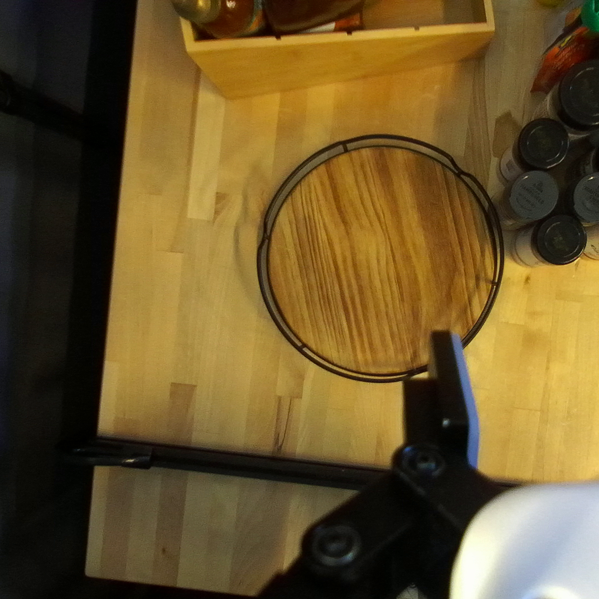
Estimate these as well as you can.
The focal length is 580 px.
Q1. I want a half-size crop that excludes the black-lidded spice jar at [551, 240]. Which half do I discard, right or left?
A1. right

Q2. Is the black-lidded spice jar closer to the left or right edge of the photo?
A2. right

